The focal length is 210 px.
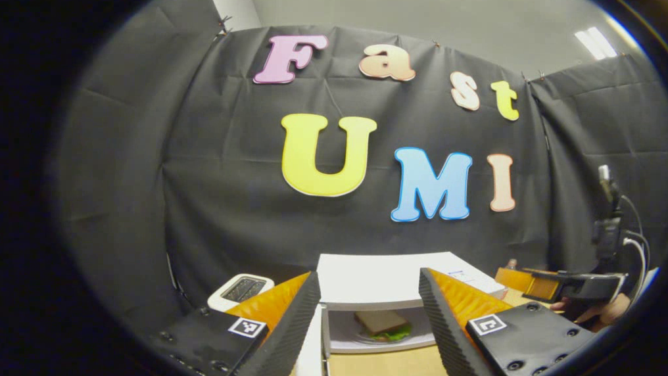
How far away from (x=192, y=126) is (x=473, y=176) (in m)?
1.197

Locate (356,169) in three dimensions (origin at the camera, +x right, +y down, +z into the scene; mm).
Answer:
(77, -75, 733)

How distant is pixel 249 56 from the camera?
729 millimetres

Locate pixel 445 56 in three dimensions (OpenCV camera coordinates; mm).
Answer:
(565, -804, 798)

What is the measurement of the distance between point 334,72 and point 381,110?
10.94 inches

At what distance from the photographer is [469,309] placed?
2.92 inches

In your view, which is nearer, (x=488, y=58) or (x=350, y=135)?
(x=350, y=135)

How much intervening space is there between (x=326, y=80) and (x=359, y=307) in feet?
2.855

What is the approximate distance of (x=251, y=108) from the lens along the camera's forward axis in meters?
0.721

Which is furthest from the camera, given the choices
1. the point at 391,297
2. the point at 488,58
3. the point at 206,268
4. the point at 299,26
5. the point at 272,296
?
the point at 488,58

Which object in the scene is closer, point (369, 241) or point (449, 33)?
point (369, 241)

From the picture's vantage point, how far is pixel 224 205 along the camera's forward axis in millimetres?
676

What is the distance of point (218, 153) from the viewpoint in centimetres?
68.4

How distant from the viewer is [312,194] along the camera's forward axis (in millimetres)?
710

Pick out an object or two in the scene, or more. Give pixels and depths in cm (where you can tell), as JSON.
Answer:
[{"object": "white microwave oven", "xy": [392, 280], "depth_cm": 41.7}, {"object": "white toaster", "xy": [240, 290], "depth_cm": 45.6}, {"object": "microwave door", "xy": [311, 365]}, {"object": "pale plate", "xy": [366, 338], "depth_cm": 42.8}]

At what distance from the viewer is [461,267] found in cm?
44.2

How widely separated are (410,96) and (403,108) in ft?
0.258

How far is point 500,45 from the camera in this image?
3.538 feet
